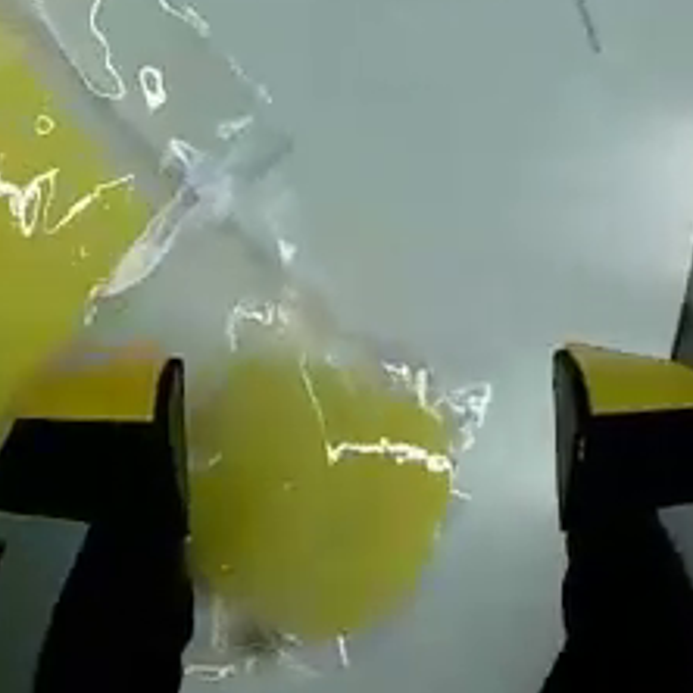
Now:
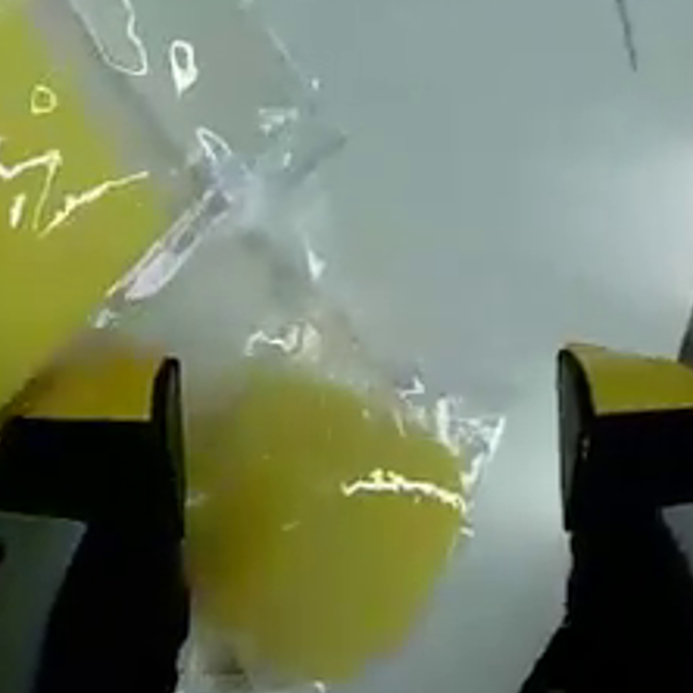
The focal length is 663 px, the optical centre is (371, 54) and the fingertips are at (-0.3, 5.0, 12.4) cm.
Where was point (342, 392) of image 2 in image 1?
[323, 363]
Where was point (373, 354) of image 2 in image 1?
[350, 328]
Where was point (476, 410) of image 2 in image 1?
[460, 380]
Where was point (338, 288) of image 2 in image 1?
[310, 270]
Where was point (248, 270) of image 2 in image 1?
[224, 254]
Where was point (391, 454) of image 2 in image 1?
[375, 419]
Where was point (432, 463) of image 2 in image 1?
[416, 427]
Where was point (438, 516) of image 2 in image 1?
[427, 478]
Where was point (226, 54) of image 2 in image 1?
[189, 76]
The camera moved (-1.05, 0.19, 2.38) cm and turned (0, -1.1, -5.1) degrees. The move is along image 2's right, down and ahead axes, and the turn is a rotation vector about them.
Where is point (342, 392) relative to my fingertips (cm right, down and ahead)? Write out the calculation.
Same point in image 1: (323, 363)
Lens distortion: too large to triangulate
Depth ≈ 13.9 cm
Right of the camera ≈ -0.7 cm
Down from the camera ≈ 7.8 cm
Offset = (right, down, depth) - fingertips = (-0.7, 7.8, 13.9) - (-0.3, 5.0, 12.4) = (-0.4, 2.8, 1.5) cm
Is that point where the fingertips would close? no
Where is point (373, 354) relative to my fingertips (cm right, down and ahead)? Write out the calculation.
Same point in image 1: (350, 328)
Lens distortion: significant, but it mostly cancels in the depth
Corrected for the turn = (350, 328) rotated by (0, 1.1, 5.1) degrees = (338, 325)
Parallax in x = 338 - 373 = -35 px
Pixels from centre = 338 - 371 = -33 px
Depth = (focal length · move right - pixels from centre · move ahead) / parallax = (663 · (-1.05) - (-33) · 2.38) / (-35) = (-696.15 - (-78.54)) / (-35) = -617.61 / (-35) = 17.6 cm
Right of the camera ≈ 0.0 cm
Down from the camera ≈ 8.6 cm
Offset = (right, down, depth) - fingertips = (0.0, 8.6, 17.6) - (-0.3, 5.0, 12.4) = (0.3, 3.6, 5.2) cm
Is that point where the fingertips would close? no
